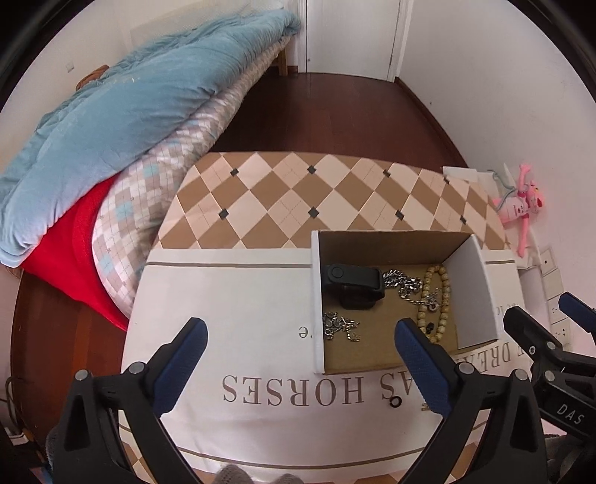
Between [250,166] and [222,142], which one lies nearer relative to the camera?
[250,166]

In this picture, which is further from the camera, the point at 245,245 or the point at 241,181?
the point at 241,181

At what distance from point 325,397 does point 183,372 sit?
0.166 meters

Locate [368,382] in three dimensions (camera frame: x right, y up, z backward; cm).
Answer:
(7.0, -13.2, -19.8)

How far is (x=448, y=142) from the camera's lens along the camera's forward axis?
1.066 m

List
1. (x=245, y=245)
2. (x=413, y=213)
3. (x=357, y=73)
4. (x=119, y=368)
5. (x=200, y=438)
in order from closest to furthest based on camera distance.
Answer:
(x=200, y=438) → (x=245, y=245) → (x=413, y=213) → (x=119, y=368) → (x=357, y=73)

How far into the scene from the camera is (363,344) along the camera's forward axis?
217mm

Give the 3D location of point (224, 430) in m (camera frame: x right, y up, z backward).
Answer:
(-0.077, -0.182, -0.172)

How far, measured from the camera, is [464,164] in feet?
3.117

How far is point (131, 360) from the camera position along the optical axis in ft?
0.653

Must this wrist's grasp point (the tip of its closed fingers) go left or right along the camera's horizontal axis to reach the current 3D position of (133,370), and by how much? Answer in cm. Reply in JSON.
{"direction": "left", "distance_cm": 6.0}

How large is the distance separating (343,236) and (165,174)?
1.109ft

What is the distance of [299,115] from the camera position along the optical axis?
122.3cm

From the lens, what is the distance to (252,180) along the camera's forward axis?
0.326m

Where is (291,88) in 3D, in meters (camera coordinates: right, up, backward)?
(-0.065, 1.304, -1.465)

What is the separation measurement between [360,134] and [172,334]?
127.6cm

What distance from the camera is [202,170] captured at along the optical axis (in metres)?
0.342

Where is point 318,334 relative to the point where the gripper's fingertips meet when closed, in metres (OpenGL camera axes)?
(0.014, -0.023, -0.026)

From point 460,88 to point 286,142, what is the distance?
109.0 cm

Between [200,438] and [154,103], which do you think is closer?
[200,438]

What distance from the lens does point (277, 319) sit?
232 millimetres

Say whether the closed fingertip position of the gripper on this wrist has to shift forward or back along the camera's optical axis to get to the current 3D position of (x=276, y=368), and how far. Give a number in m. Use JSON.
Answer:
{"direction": "forward", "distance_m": 0.077}

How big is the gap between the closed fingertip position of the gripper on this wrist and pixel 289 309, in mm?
110

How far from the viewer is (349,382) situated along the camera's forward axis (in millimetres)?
199

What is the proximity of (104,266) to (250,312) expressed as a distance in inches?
9.73

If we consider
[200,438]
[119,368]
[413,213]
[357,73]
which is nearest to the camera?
[200,438]

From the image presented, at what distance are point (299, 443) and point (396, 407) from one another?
0.347ft
